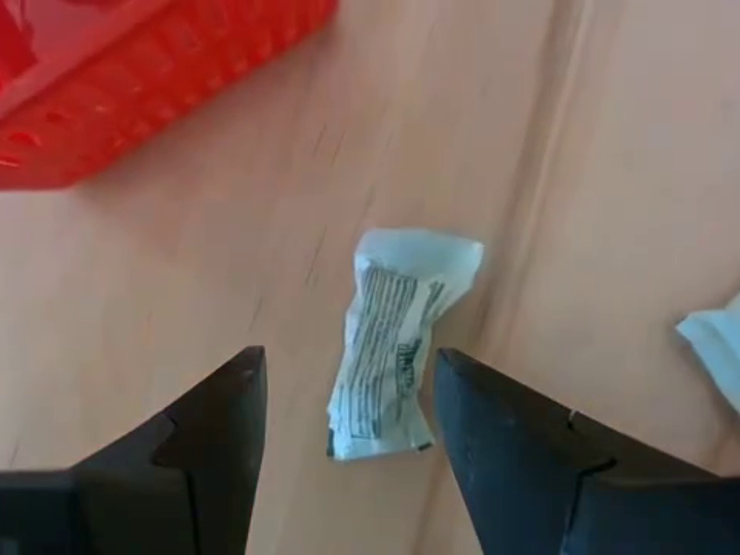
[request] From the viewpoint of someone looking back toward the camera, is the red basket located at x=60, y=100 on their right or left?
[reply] right
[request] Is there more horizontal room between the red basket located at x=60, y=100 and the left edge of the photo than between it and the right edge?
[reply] no
